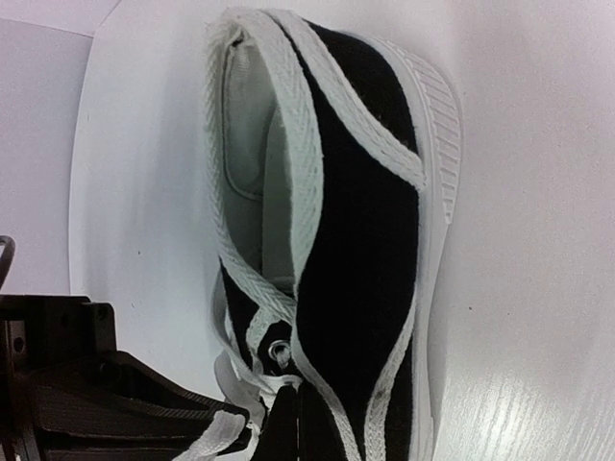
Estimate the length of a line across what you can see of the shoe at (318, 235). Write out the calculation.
True size ~ 7.9 cm
Edges: (217, 233), (444, 238)
Apparent size = sqrt((444 - 217)**2 + (238 - 233)**2) = 227 px
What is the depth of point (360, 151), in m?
0.074
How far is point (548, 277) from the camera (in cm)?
9.7
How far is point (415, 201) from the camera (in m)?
0.083
